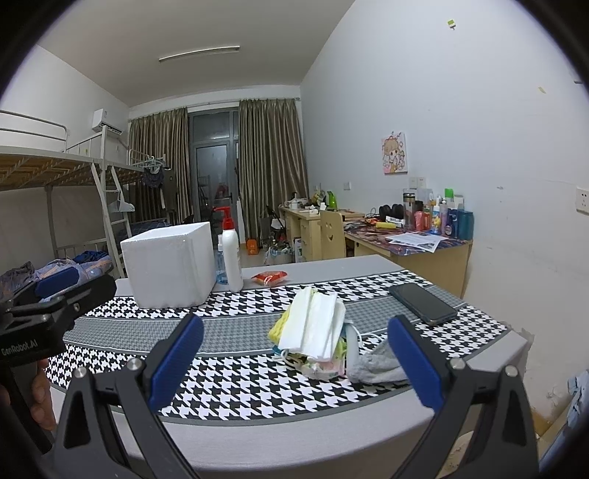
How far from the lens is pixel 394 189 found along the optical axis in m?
1.58

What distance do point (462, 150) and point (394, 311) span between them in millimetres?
1073

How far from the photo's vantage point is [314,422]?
185 millimetres

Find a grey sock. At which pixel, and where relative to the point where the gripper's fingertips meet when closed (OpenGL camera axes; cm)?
[375,362], offset (9.1, -9.1, -9.7)

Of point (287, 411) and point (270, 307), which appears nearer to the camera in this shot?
point (287, 411)

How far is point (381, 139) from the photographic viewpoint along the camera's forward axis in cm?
160.5

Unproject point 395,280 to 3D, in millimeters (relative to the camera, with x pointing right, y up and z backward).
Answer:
(257, -74, -535)

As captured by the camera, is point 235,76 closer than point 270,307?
No

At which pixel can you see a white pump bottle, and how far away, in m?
(231,255), 0.498 m

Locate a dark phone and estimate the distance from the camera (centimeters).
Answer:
(422,303), 38.2 centimeters

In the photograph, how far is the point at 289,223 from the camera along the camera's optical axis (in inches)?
118.69

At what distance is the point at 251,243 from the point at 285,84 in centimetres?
310.0

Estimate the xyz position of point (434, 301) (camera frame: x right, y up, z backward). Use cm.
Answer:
(27.8, -10.0, -37.9)

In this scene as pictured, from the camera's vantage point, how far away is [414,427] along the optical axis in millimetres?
154

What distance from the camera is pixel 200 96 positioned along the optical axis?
321.1cm

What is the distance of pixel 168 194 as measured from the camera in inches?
125.45

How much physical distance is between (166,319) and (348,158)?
2.35 m

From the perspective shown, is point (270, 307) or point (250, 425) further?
point (270, 307)

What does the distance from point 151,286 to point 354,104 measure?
2.33 m

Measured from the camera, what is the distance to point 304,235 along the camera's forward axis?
221.8cm

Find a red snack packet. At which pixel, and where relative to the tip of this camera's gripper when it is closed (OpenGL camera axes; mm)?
(268,276), offset (-66, -26, -422)
